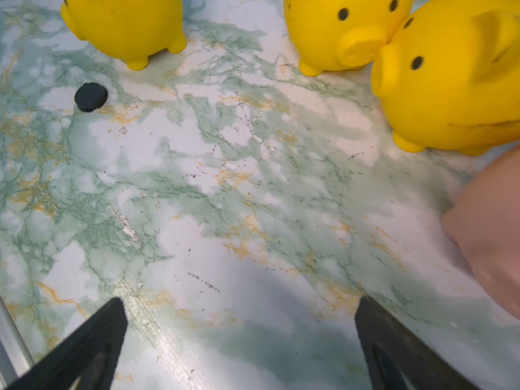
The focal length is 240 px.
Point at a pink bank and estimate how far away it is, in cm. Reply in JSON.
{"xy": [514, 232], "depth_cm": 11.7}
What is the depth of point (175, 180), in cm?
21.8
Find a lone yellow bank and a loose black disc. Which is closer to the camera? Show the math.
Lone yellow bank: at (120, 9), depth ≈ 21.7 cm
Loose black disc: at (90, 96), depth ≈ 26.2 cm
Comparison: 21.7 < 26.2
Closer: lone yellow bank
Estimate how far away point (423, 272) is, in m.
0.173
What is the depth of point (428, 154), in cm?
20.8
